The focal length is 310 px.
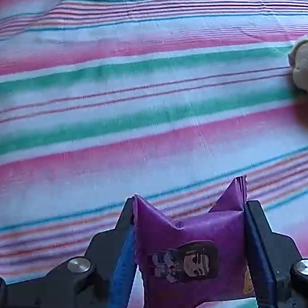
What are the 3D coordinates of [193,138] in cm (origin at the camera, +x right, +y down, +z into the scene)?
(2.6, -1.0, 19.9)

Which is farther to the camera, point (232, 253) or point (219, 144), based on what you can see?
point (219, 144)

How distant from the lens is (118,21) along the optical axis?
0.788 ft

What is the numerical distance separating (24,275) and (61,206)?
45 mm

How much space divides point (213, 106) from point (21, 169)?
0.445 ft

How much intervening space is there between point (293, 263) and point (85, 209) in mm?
120

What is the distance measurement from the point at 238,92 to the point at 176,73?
0.050 m

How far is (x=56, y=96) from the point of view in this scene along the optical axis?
0.651 ft

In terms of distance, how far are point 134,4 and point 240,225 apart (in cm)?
22.4

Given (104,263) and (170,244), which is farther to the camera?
(170,244)

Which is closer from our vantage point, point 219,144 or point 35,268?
point 35,268

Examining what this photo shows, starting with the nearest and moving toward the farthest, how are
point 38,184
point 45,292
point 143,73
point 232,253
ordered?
1. point 45,292
2. point 232,253
3. point 38,184
4. point 143,73

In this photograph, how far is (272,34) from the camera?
264 millimetres

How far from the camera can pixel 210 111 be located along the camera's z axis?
0.211 m

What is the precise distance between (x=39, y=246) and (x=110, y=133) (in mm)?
82

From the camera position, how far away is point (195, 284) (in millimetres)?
99

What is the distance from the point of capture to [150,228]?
10.5 centimetres

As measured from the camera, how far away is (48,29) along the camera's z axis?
22.3cm

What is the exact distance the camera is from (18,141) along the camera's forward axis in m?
0.180

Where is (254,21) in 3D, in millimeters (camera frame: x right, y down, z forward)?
(96, -129, 268)

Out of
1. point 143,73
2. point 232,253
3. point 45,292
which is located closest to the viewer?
point 45,292

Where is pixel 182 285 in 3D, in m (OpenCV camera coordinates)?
(0.009, 0.046, 0.100)

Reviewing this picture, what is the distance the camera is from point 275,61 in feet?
0.811
